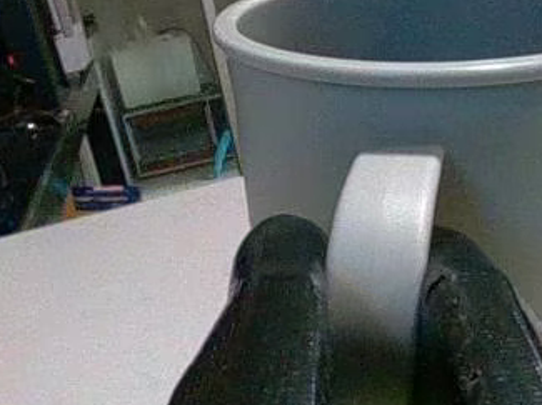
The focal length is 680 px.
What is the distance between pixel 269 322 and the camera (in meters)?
0.067

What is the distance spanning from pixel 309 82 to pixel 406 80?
17 mm

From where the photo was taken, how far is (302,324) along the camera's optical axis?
0.067 meters

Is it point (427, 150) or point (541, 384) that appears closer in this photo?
point (541, 384)

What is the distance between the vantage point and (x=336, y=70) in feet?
0.319

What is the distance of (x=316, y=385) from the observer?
0.199 ft

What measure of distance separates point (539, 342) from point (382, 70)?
1.74 inches

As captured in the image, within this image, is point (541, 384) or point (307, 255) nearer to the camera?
point (541, 384)

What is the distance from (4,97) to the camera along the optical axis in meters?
0.988

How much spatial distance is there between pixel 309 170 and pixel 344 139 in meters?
0.012

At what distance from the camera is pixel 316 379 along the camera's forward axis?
0.061m

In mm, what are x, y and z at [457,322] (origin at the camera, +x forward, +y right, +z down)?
(68, 19, 12)

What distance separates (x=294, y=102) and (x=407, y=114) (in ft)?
0.065

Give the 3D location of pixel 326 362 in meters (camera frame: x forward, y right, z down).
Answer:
(0.064, 0.005, 0.015)

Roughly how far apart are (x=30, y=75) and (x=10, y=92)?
9.2cm

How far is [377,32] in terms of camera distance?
0.541ft

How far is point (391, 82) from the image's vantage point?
0.306 ft

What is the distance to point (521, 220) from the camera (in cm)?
10.8

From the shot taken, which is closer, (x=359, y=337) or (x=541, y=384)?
(x=541, y=384)

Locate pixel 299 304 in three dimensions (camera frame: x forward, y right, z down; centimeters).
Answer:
(7.0, 0.3, 1.0)
